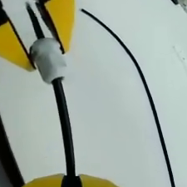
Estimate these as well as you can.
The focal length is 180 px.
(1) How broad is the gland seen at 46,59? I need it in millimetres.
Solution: Probably around 19 millimetres.
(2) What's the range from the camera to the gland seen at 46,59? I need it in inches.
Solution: Looks like 4 inches.
